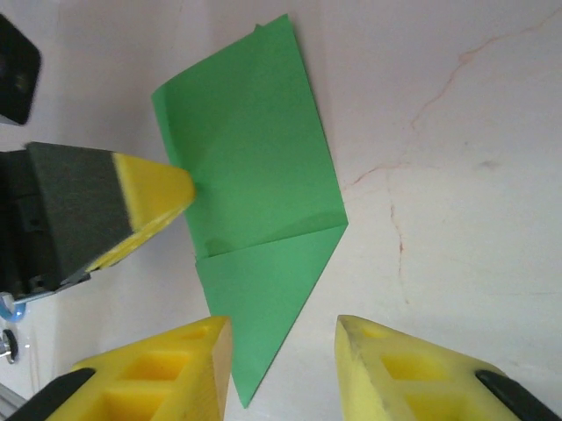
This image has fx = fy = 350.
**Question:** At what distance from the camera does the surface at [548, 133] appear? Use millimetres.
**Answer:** 113mm.

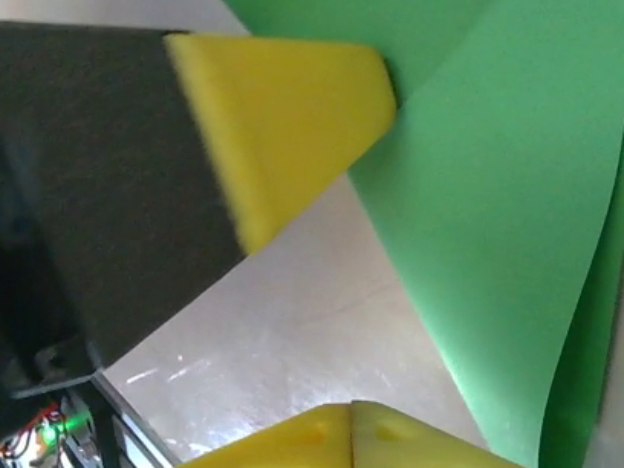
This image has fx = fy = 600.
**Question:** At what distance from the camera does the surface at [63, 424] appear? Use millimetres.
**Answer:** 398mm.

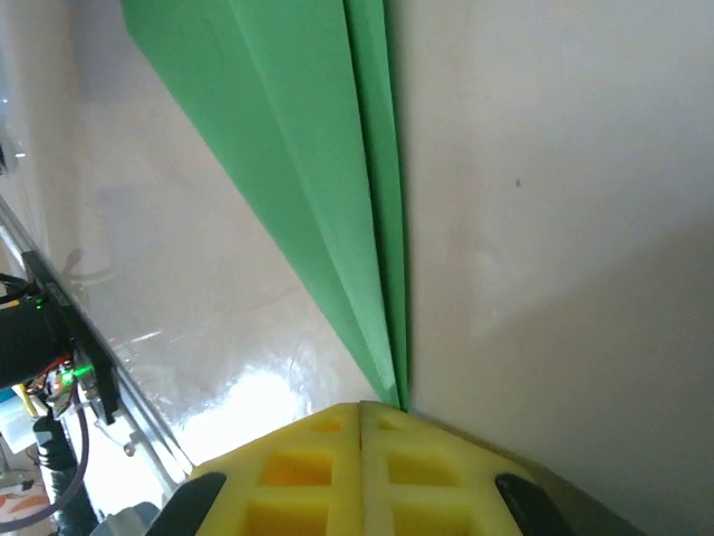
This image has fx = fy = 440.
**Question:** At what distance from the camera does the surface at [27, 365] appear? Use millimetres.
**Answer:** 336mm.

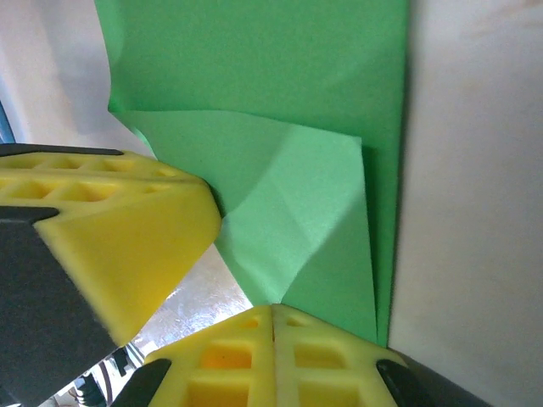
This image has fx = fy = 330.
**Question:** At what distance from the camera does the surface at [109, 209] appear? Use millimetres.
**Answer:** 70mm.

